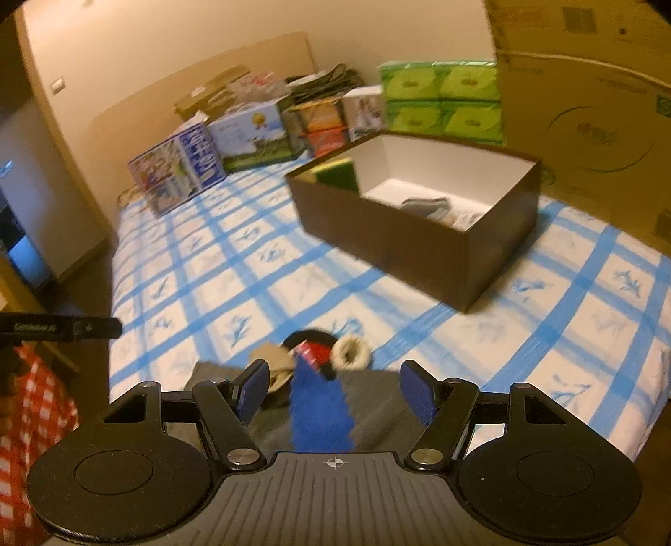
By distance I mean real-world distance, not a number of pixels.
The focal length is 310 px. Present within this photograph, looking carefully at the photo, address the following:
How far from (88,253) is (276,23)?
249.8 cm

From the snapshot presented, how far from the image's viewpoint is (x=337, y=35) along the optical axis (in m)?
1.29

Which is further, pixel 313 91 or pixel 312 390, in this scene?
pixel 313 91

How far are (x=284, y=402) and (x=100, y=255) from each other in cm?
295.1

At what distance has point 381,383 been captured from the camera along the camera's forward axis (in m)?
0.26

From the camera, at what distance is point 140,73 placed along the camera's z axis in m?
1.16

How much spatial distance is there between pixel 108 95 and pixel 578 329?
2037mm

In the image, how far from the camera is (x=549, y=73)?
31.8 cm

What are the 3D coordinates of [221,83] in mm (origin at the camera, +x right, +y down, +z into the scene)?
(-564, -1020, 1248)

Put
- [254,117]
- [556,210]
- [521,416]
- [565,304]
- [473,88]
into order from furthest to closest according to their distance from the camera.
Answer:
[254,117], [473,88], [556,210], [565,304], [521,416]

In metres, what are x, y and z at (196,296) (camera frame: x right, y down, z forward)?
(-0.239, 0.013, 0.511)

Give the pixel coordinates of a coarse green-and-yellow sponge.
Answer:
[336, 172]

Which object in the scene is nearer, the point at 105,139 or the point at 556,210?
the point at 556,210

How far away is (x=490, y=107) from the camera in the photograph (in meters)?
0.47

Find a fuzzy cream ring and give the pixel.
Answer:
(352, 351)

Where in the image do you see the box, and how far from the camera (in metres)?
(402, 243), 0.361 metres

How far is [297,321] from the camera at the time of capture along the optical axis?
411 millimetres

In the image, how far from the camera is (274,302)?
1.472 feet

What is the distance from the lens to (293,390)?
0.28 m

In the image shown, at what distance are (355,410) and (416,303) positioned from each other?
17.4 cm
